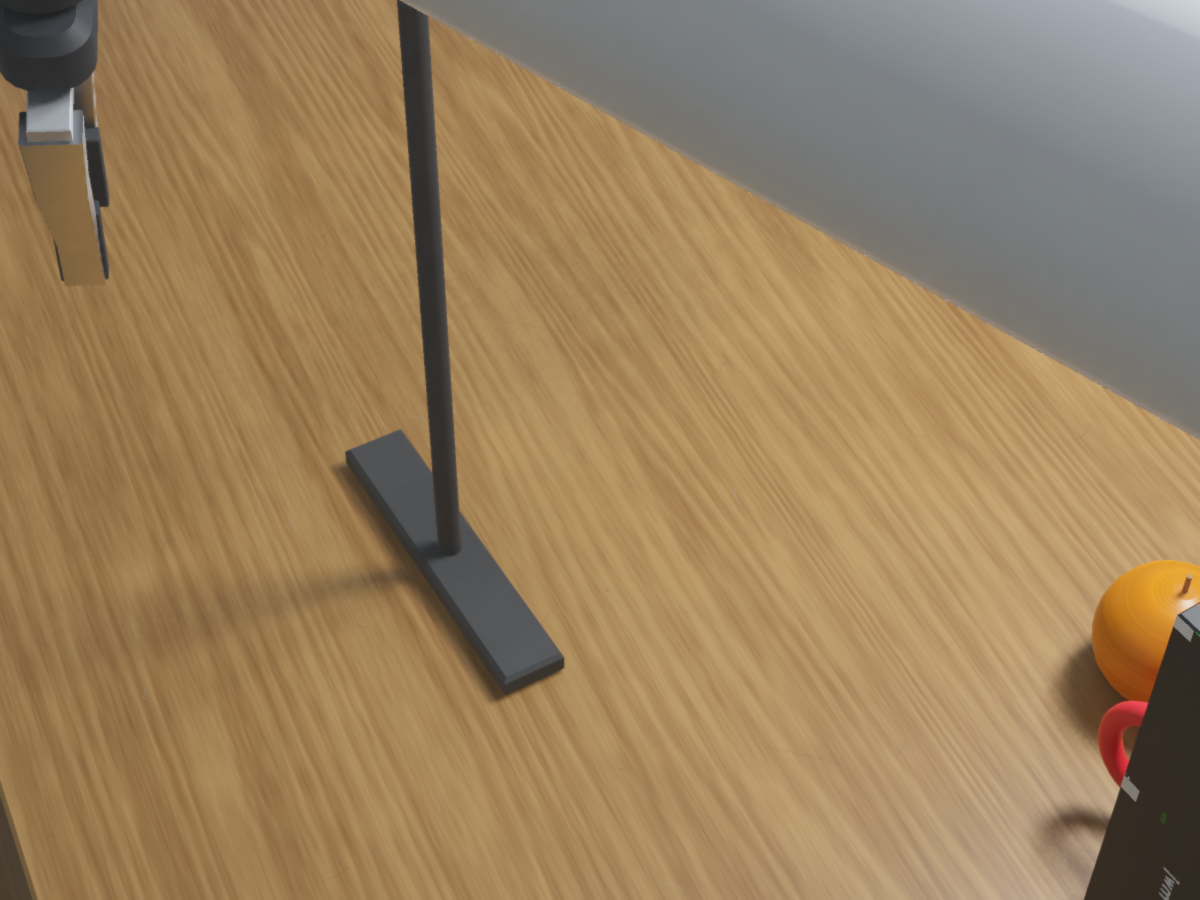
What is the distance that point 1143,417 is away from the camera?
105.5 cm

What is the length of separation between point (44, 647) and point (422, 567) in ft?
0.565

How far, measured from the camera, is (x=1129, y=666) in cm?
90.3

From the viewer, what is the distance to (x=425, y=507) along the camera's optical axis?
996mm

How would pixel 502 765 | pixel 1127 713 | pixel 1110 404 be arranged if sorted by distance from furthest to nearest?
pixel 1110 404, pixel 502 765, pixel 1127 713

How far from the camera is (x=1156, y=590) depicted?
2.964 ft

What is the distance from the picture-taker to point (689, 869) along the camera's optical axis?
878 millimetres

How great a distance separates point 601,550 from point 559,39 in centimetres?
58.6

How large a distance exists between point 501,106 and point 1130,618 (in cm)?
50.2

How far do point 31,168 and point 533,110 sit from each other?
1.704ft

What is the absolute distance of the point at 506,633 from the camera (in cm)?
94.5

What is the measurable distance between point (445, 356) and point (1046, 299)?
0.549m

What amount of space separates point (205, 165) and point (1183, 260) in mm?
917

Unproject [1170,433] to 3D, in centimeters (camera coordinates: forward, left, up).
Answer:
(104.8, -28.0, 0.8)

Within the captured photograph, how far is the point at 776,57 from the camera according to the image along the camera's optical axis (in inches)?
14.90

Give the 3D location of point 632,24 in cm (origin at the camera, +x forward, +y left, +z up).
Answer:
(40.4, -0.6, 8.1)

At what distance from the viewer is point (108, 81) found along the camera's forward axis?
4.047 ft

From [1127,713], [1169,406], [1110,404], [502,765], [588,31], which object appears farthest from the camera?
[1110,404]

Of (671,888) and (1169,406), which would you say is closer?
(1169,406)

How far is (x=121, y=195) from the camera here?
1.165m

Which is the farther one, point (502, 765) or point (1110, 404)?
point (1110, 404)

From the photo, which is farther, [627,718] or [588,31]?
[627,718]

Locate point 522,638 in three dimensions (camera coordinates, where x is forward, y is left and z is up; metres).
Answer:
(0.944, 0.034, -0.083)
